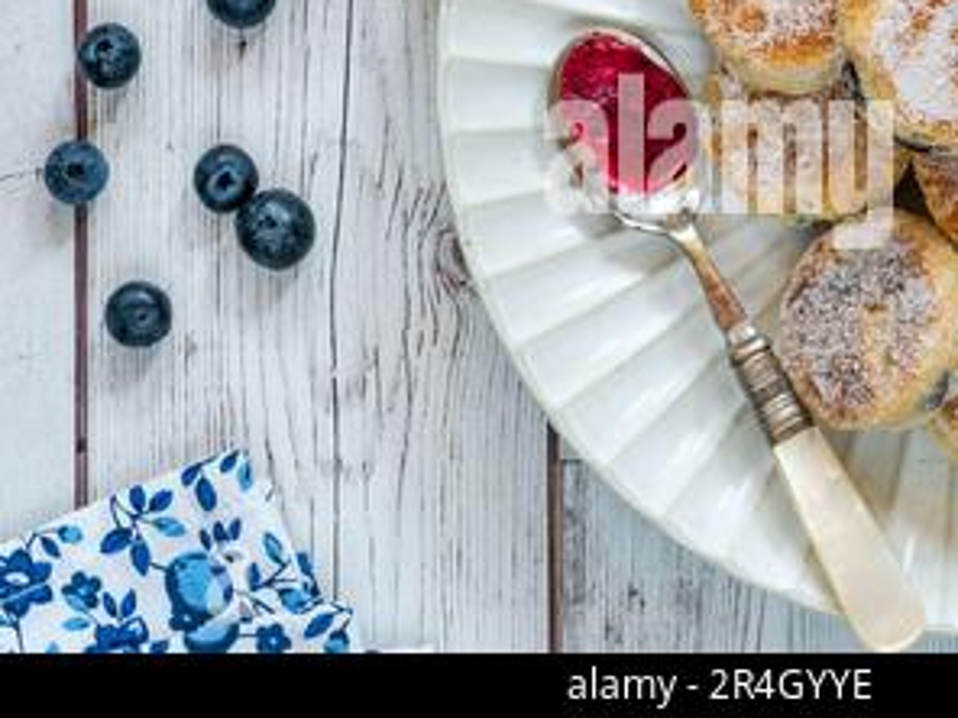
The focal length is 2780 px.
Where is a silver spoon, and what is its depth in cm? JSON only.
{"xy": [778, 405], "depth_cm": 56.2}
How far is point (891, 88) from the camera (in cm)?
52.3
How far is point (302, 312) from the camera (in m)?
0.61
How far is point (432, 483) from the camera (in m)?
0.61
